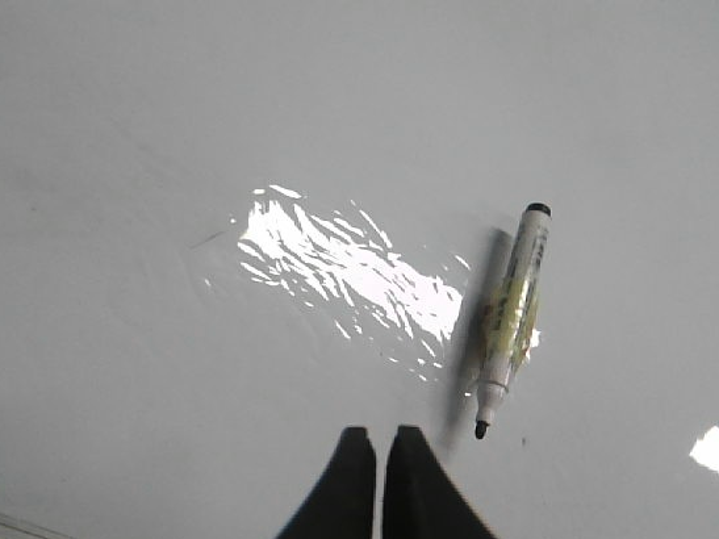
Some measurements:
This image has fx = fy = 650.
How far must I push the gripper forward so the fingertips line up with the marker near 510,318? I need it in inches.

7.4in

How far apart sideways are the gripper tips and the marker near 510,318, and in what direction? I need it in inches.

right 2.5in

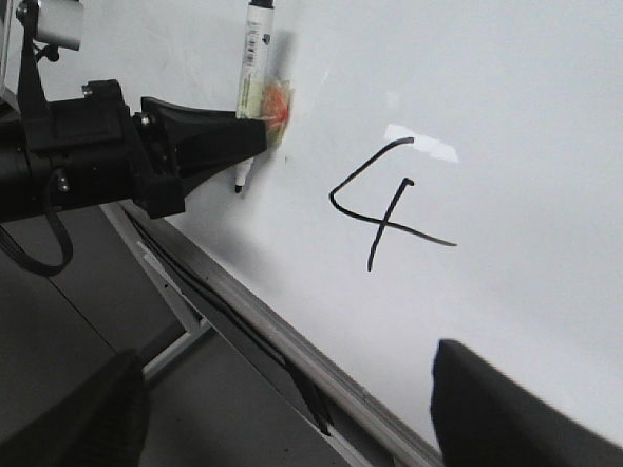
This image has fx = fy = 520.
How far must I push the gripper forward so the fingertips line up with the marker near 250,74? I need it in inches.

9.8in

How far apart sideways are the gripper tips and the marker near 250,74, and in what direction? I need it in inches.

left 0.9in

